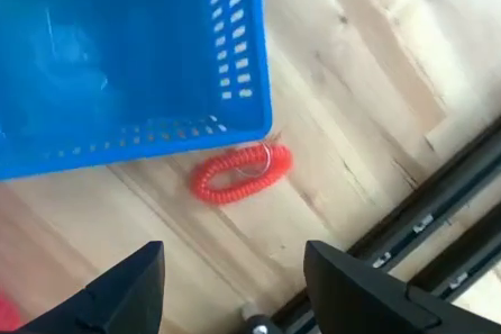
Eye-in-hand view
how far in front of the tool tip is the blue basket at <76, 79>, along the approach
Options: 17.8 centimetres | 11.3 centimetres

11.3 centimetres

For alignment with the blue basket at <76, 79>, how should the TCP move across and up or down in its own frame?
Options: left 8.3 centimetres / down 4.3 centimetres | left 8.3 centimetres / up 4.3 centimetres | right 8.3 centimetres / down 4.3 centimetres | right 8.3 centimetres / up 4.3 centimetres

left 8.3 centimetres / up 4.3 centimetres

